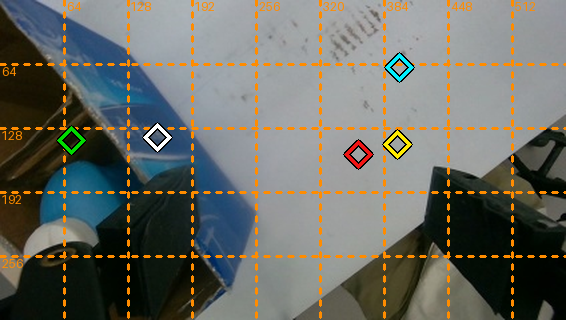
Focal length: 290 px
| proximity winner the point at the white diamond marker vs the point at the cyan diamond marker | the point at the white diamond marker |
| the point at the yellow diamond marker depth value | 35 cm |
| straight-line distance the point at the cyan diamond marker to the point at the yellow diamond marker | 9 cm |
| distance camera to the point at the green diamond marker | 23 cm |
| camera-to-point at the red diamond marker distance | 35 cm |
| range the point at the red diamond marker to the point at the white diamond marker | 23 cm |
